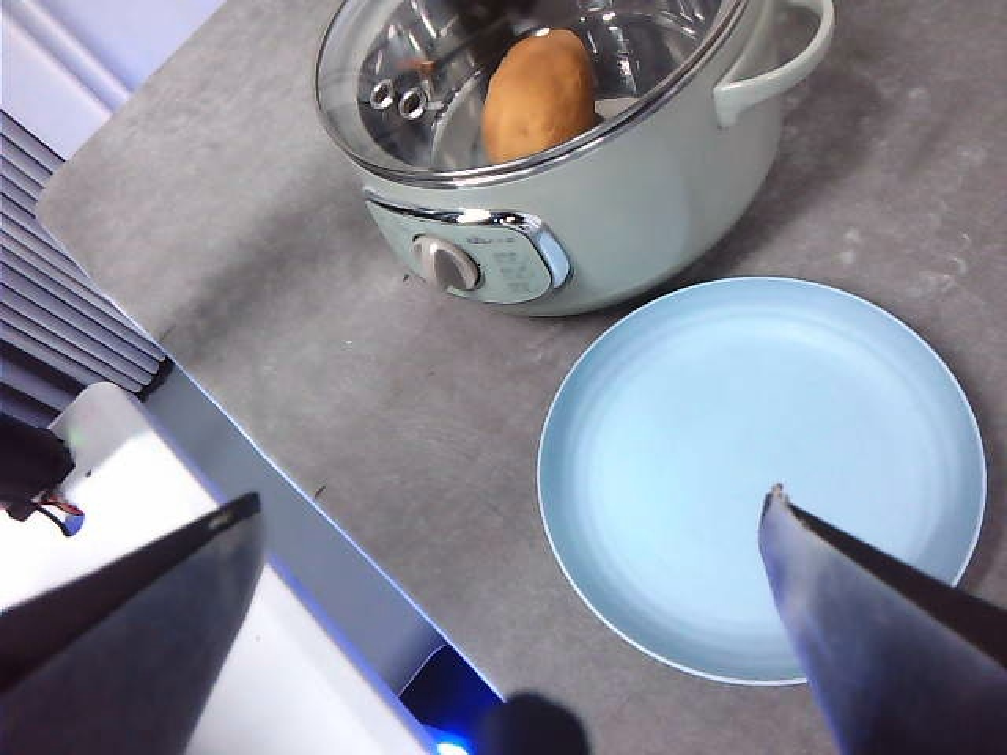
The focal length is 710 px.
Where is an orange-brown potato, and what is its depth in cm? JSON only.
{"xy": [538, 95], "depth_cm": 37.8}
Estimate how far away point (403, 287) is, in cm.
49.3
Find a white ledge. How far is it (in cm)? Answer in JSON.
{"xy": [191, 474], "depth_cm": 48.8}
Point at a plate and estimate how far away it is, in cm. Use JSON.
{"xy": [756, 409], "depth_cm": 36.3}
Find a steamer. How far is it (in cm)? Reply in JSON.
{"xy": [661, 189], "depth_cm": 33.8}
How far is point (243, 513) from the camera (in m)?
0.12
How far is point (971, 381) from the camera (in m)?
0.34
